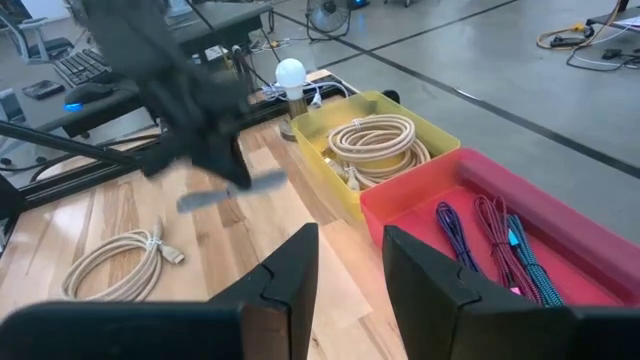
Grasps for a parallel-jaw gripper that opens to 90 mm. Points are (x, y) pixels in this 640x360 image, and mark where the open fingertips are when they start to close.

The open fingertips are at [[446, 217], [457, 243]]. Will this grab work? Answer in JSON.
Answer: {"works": false, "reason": "too_narrow"}

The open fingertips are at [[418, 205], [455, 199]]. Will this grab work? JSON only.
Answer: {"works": false, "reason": "misses"}

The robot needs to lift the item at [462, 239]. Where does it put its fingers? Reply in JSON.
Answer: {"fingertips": [[437, 237], [471, 231]]}

